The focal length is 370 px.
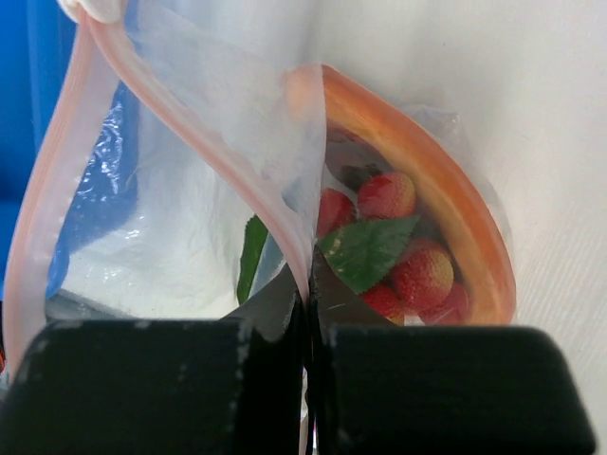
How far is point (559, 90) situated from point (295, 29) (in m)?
0.225

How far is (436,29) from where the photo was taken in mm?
294

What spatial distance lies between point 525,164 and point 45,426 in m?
0.346

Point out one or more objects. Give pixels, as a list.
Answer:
- orange-red wedge (455, 218)

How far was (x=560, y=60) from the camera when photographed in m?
0.282

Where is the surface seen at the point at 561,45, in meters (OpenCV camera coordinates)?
(0.210, -0.145, 0.280)

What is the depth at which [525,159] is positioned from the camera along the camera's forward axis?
0.296 meters

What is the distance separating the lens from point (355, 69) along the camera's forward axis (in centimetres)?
30.9

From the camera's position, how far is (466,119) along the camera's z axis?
0.299 m

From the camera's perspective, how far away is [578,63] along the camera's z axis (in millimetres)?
280

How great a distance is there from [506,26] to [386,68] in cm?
10.1

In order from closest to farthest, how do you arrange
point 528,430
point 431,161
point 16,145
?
point 528,430 → point 431,161 → point 16,145

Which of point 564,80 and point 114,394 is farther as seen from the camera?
point 564,80

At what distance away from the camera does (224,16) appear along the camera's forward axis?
0.314 m

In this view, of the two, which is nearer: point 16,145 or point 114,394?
point 114,394

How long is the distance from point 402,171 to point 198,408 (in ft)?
0.799

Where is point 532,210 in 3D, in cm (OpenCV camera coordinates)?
(19.8, -1.4, 30.1)

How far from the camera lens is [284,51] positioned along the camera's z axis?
31.5cm
